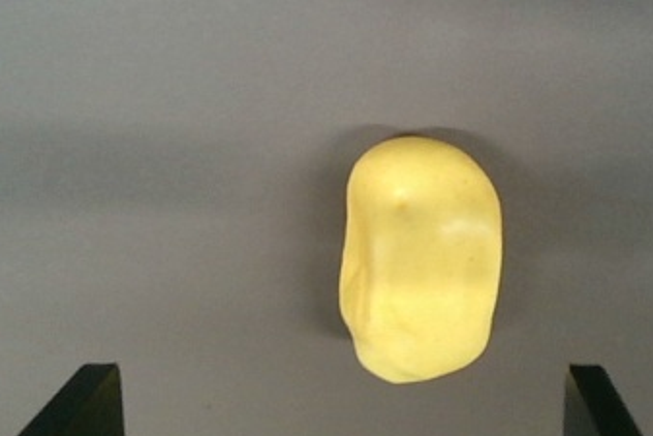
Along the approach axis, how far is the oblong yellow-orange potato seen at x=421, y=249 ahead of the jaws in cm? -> approx. 9 cm
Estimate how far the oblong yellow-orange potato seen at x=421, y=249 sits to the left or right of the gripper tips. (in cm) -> right by 2 cm
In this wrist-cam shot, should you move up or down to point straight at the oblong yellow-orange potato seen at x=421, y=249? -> up
